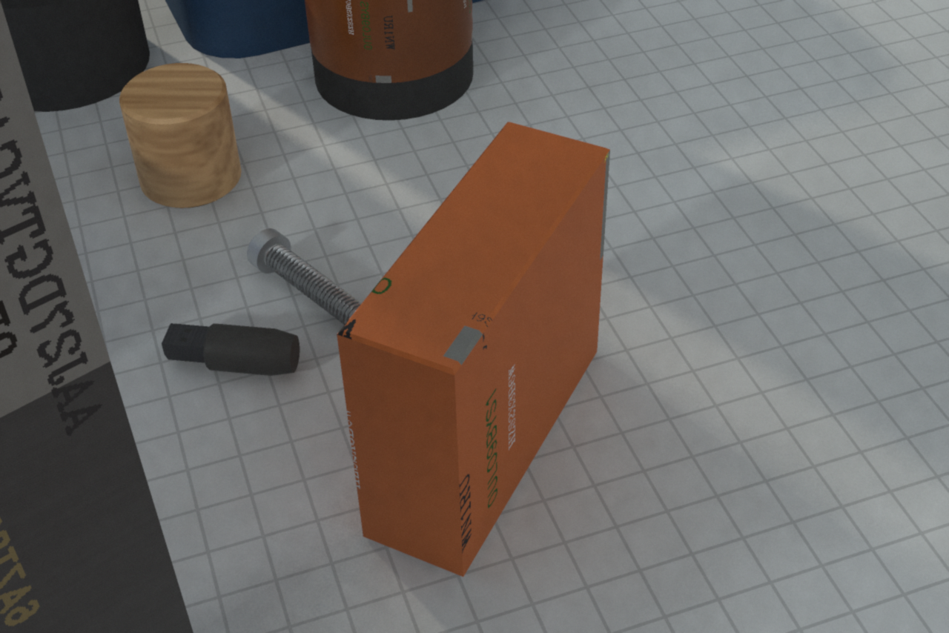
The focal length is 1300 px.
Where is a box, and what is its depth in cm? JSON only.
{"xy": [475, 345], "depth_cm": 26.3}
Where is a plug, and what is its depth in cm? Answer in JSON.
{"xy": [233, 348], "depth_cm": 34.5}
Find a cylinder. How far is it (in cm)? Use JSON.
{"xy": [181, 134], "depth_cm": 38.6}
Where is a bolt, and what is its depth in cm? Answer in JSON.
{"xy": [299, 273], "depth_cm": 36.9}
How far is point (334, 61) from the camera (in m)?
0.429
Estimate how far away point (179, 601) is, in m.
0.183
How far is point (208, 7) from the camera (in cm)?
45.4
